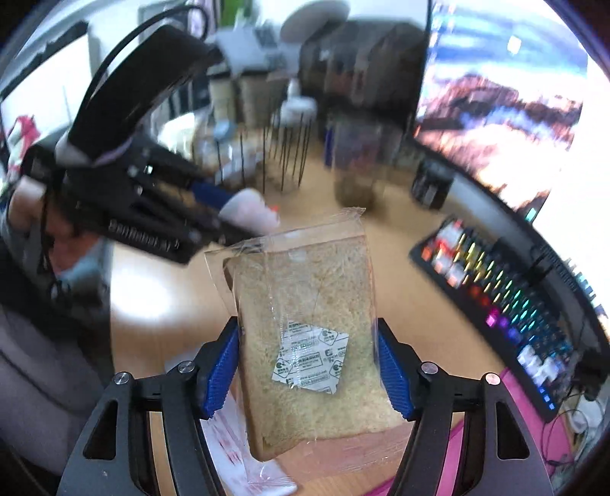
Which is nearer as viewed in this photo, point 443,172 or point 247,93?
point 443,172

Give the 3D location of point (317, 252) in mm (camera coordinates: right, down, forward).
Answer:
(7, -2, 131)

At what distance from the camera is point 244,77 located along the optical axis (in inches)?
17.27

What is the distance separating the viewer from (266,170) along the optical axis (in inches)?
15.75

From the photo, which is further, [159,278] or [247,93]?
[247,93]

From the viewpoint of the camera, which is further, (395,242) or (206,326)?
(395,242)

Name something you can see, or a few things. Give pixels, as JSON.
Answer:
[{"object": "clear plastic bag", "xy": [305, 335]}]

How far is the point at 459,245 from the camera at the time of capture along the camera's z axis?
257 millimetres

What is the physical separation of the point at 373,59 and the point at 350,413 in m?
0.46

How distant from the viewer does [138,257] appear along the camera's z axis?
260 millimetres

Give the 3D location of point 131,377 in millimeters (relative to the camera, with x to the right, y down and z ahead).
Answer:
(-65, 46, 62)

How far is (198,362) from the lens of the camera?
3.12 inches

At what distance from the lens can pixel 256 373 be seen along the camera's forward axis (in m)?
0.11

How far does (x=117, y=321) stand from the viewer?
198 mm

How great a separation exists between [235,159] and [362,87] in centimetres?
26.1

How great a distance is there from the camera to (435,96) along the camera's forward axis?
21.4 centimetres

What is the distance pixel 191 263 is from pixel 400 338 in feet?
0.81

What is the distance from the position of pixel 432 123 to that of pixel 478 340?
0.28m
